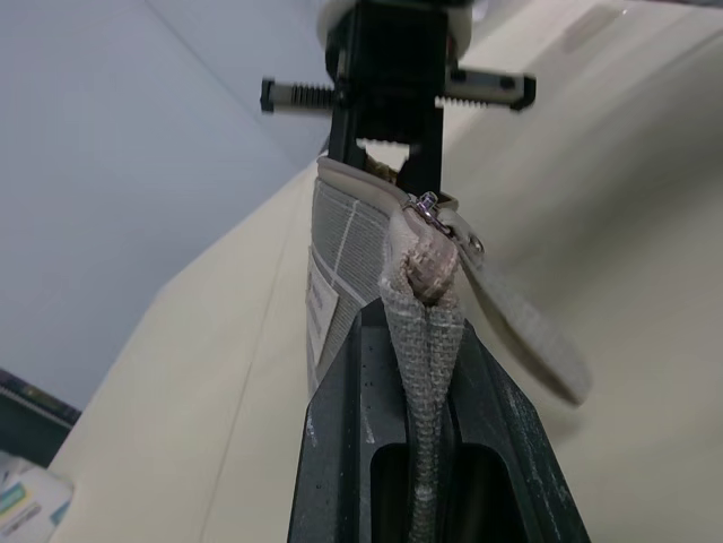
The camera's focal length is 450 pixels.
<question>When you look at this picture and think about how far things are from the camera, which would you say is nearer, the spot at pixel (33, 403) or the spot at pixel (273, 354)?</question>
<answer>The spot at pixel (273, 354)</answer>
<question>the depth at the spot at pixel (336, 145) in inches?</question>
<answer>6.7 inches</answer>
<question>Are the camera and the spot at pixel (374, 26) separated by more than 4 inches? Reply YES or NO.</question>
<answer>YES</answer>
<question>Please report the distance between the lens and the spot at pixel (412, 525). Use inches.</question>
<answer>2.4 inches</answer>
<question>Depth of the spot at pixel (704, 60) from the viewer in inches?</question>
<answer>9.0 inches</answer>
<question>Give me the range from the camera to the spot at pixel (430, 434). Use inches.</question>
<answer>2.4 inches</answer>
<question>Please determine how far apart the spot at pixel (273, 354) and the spot at pixel (374, 26) are. Use inches.</question>
<answer>9.7 inches</answer>
